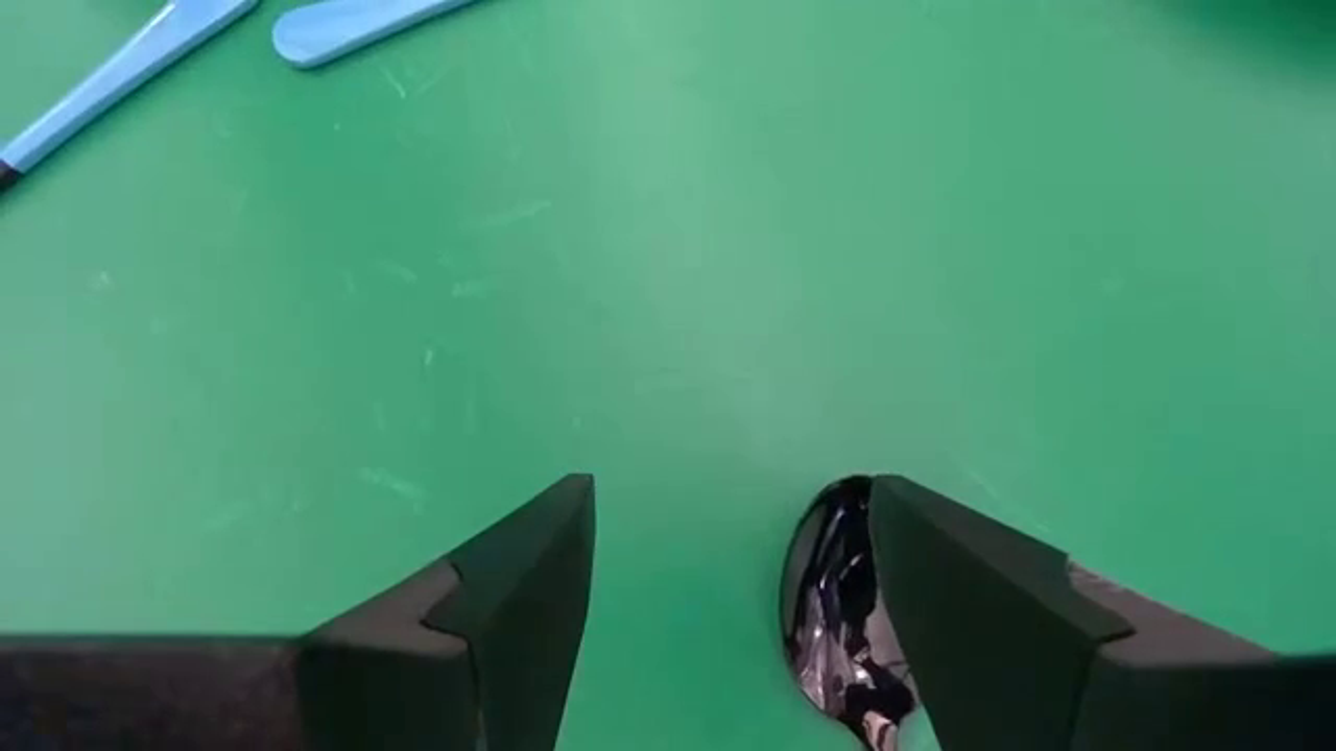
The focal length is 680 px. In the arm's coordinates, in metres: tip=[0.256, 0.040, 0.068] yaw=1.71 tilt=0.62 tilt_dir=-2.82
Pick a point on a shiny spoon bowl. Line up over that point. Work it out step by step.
Shiny spoon bowl: at (838, 595)
Where the gripper would land: (745, 518)
Offset right in the picture: about 0.022 m
Offset up in the picture: about -0.018 m
Picture right, in the arm's axes = (cos(yaw), sin(yaw)) = (cos(1.71), sin(1.71)) = (-0.139, 0.990)
Picture up, in the arm's axes = (-sin(yaw), cos(yaw)) = (-0.990, -0.139)
Move = offset right * picture right + offset up * picture up = 0.022 * (-0.139, 0.990) + (-0.018) * (-0.990, -0.139) = (0.015, 0.024) m
New position = tip + move = (0.256, 0.040) + (0.015, 0.024) = (0.271, 0.064) m
Length of the move = sqrt(0.015^2 + 0.024^2) = 0.028 m
Lined up before the move (within 0.02 m)? 0.028 >= 0.02, so no
